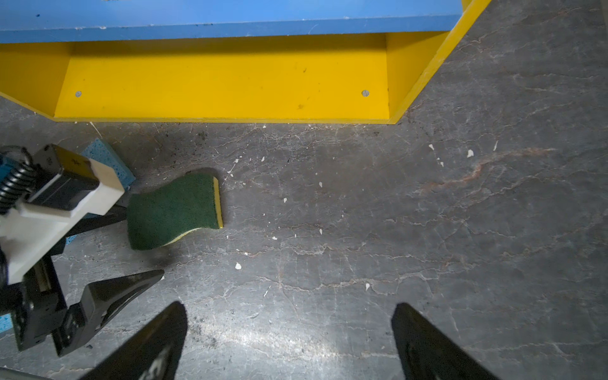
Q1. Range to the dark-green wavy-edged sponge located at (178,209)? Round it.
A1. About 26 centimeters.

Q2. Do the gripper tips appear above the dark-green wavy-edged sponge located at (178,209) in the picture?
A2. No.

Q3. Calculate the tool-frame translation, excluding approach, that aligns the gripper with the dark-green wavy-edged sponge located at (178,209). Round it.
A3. Left 14 centimeters; down 5 centimeters.

